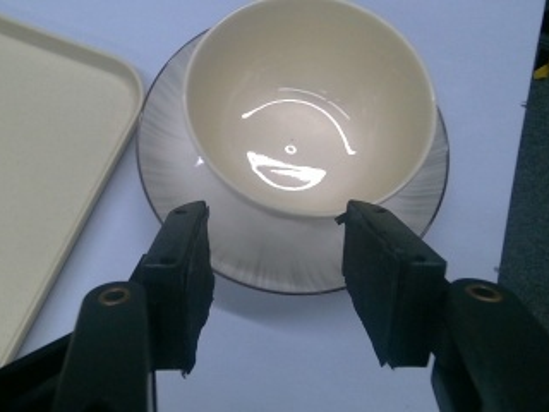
**Question:** Assess if the bowl near (309, 103) is at a larger distance from the camera than pixel (407, 306).
**Answer:** Yes

**Question:** Tell me the distance from the viewpoint to pixel (96, 290).
**Answer:** 67 millimetres

**Question:** What's the range from the camera to pixel (229, 205)?
**Answer:** 223 millimetres

**Question:** Estimate the distance from the camera to pixel (148, 163).
**Answer:** 208 millimetres

**Question:** From this vantage point, how far off is pixel (304, 54)?
**Answer:** 218 millimetres

**Question:** What's the depth of pixel (295, 344) in this frame?
**Answer:** 213 millimetres

**Question:** What is the depth value of pixel (416, 193)?
**Answer:** 225 millimetres

**Question:** Please determine how far apart pixel (96, 290) and the bowl near (309, 103) are.
**Answer:** 197 millimetres

